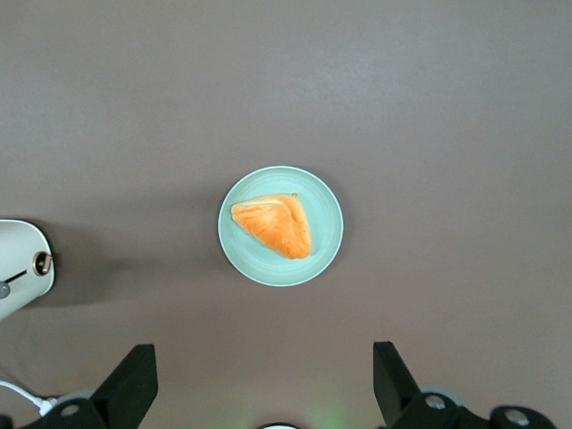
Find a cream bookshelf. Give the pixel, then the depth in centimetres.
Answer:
Not found
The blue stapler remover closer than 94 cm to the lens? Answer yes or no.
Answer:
Not in the image
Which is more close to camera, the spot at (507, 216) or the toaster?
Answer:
The toaster
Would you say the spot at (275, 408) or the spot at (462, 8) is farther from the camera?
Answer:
The spot at (275, 408)
